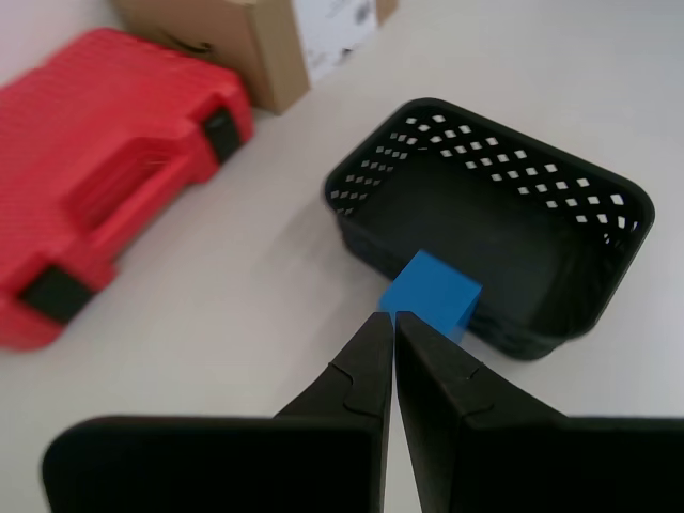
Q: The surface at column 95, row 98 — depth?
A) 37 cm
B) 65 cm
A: A
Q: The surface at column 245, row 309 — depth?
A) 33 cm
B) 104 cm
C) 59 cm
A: A
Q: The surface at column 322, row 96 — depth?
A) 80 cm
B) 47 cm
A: B
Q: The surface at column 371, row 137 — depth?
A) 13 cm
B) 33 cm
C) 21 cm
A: B
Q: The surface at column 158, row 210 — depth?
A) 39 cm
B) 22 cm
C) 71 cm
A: A
